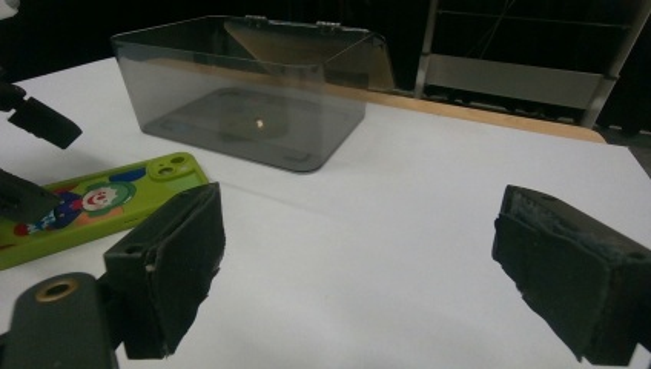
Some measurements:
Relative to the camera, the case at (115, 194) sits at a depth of 26 cm.
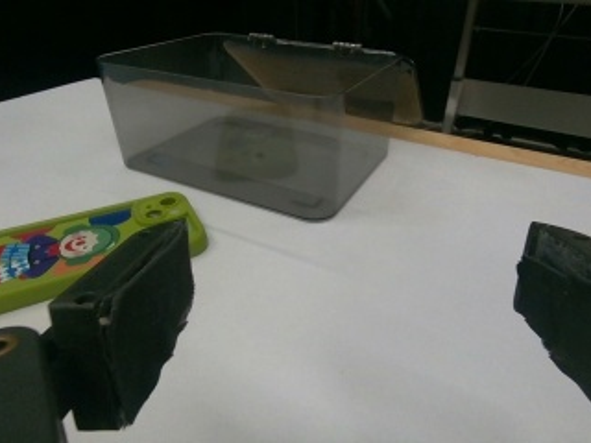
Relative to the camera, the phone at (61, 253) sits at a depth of 26 cm.
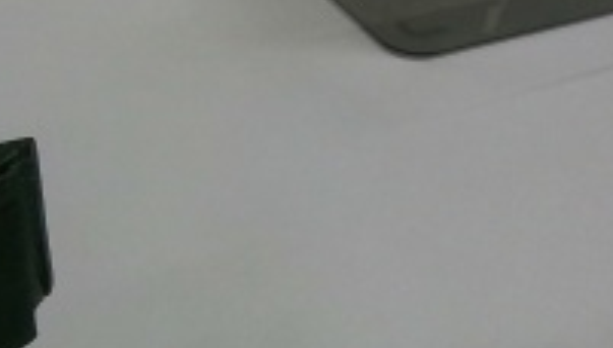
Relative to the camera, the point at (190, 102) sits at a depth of 29 cm.
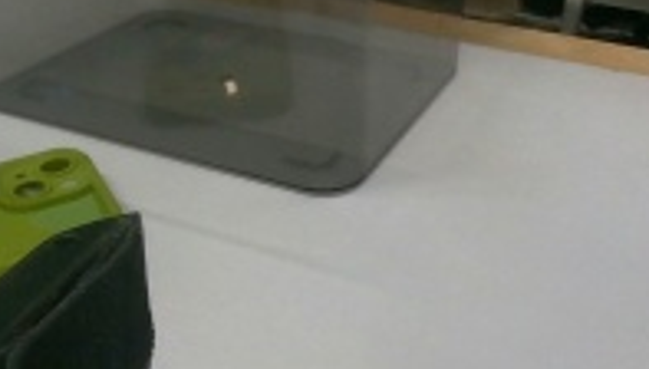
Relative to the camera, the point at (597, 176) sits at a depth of 32 cm.
